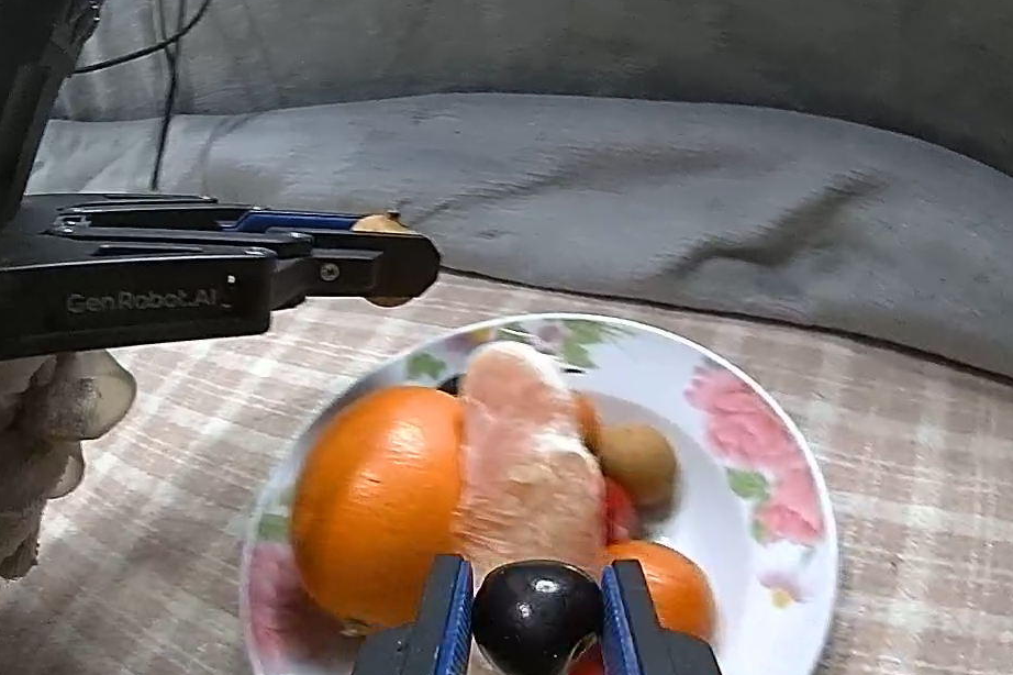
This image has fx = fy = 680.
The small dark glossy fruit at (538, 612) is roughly 2.2 cm across.
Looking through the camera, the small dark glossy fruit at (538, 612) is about 11.6 cm away.
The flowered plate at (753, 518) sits 19.5 cm from the camera.
